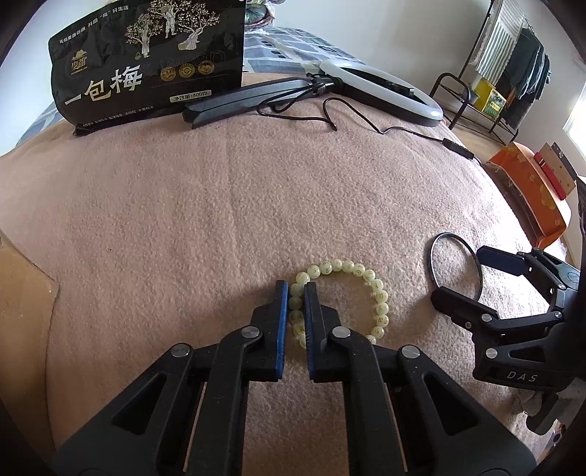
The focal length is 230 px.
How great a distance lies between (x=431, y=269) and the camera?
0.14 meters

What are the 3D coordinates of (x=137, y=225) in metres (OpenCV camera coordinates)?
(-0.104, -0.003, 0.125)

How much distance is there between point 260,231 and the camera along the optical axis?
0.459 feet

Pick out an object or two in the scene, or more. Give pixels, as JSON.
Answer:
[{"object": "bead bracelet", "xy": [366, 275]}]

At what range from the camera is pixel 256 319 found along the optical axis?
0.09 m

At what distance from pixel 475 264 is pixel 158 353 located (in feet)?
0.81

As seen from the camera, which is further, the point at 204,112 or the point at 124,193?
the point at 204,112

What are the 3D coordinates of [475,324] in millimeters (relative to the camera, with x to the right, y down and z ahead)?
(110, 57, 94)

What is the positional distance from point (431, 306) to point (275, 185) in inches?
5.58

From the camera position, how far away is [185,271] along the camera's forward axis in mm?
117

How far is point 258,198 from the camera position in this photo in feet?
0.50

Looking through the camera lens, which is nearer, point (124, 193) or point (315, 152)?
point (124, 193)

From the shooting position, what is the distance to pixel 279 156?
183 mm

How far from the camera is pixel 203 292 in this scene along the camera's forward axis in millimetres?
112

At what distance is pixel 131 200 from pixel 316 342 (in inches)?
6.09

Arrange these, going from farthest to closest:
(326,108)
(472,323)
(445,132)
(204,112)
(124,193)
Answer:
(445,132), (326,108), (204,112), (124,193), (472,323)

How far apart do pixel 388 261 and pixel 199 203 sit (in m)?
0.13

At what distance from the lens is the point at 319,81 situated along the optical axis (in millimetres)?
252
